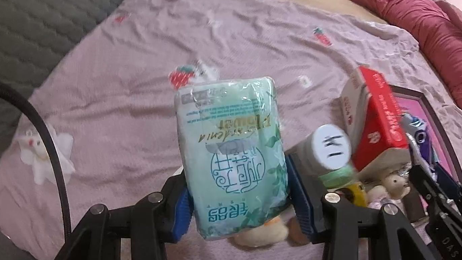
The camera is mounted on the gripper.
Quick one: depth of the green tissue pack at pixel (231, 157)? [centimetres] 9.0 centimetres, roughly.
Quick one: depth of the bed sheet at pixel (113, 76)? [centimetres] 32.3 centimetres, roughly.
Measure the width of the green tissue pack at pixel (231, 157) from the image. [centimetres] About 4.8 centimetres.
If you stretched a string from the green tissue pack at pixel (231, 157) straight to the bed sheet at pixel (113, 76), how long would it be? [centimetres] Roughly 34.0 centimetres in a straight line.
